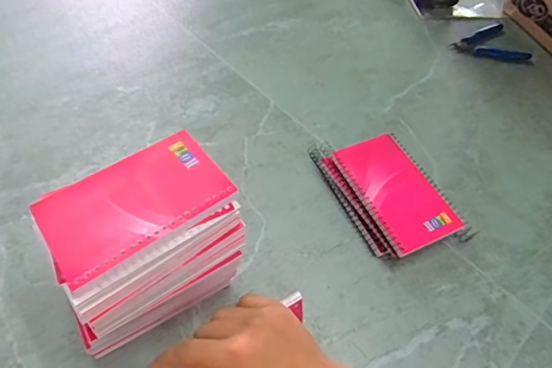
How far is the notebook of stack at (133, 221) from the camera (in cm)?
33.7
